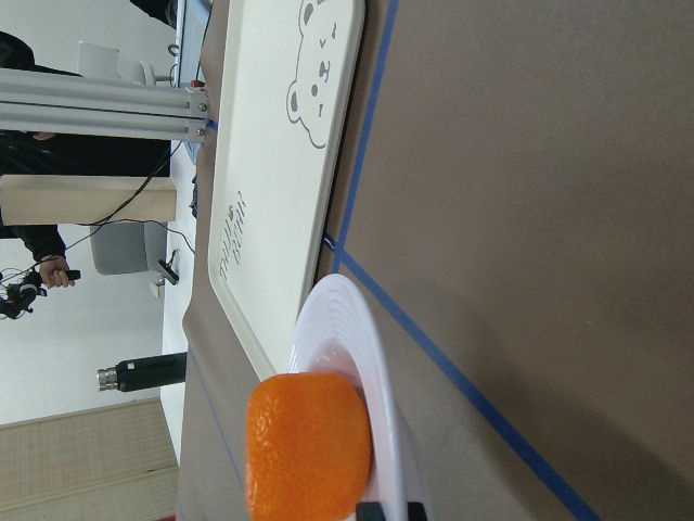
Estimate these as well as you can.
Find the distance between the spot at pixel (313, 111) and the camera.
0.40 m.

Find which of the spot at pixel (120, 88) and the spot at pixel (596, 459) lies farther from the camera.
The spot at pixel (120, 88).

Checking: how far is the spot at pixel (120, 88) from the spot at pixel (596, 459)?
0.61 m.

